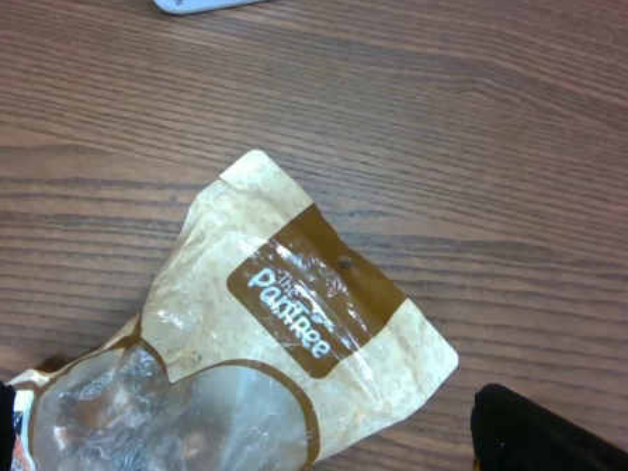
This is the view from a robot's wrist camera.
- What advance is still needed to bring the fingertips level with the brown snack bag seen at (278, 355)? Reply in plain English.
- Looking down the gripper's axis, the fingertips are behind the brown snack bag by 11 cm.
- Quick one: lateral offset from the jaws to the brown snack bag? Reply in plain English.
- The side offset from the fingertips to the brown snack bag works out to 1 cm to the right.
